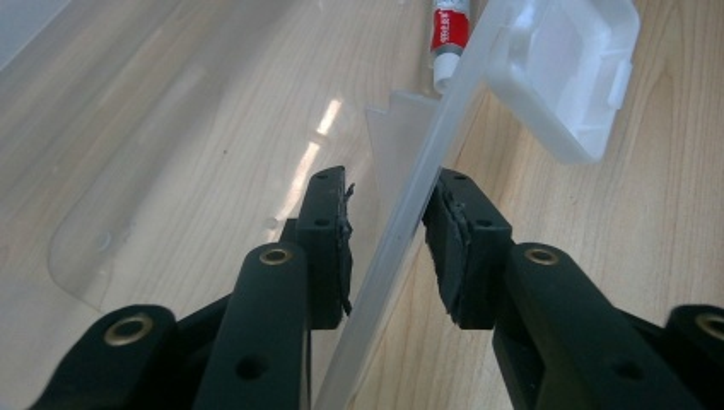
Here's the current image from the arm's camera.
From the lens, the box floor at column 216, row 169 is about 0.200 m away.
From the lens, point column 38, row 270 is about 0.187 m away.
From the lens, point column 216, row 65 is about 0.229 m away.
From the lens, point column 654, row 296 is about 0.154 m away.
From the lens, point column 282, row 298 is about 0.063 m away.
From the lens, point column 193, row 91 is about 0.223 m away.
